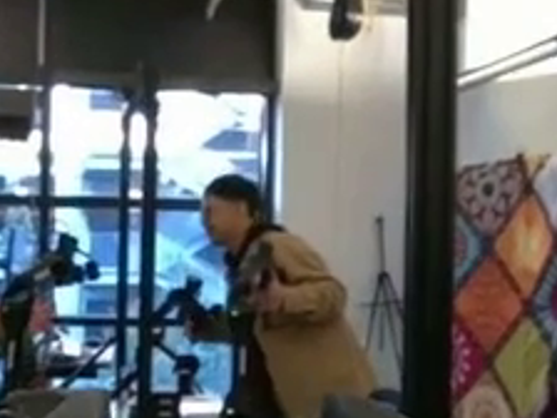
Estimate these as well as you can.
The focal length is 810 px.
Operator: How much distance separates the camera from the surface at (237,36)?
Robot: 573.0 centimetres
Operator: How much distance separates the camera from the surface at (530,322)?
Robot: 321.0 centimetres
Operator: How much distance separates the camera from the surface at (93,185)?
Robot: 530.9 centimetres
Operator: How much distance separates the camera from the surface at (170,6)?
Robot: 560.1 centimetres
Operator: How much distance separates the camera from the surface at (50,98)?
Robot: 525.8 centimetres
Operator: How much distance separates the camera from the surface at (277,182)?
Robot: 552.1 centimetres
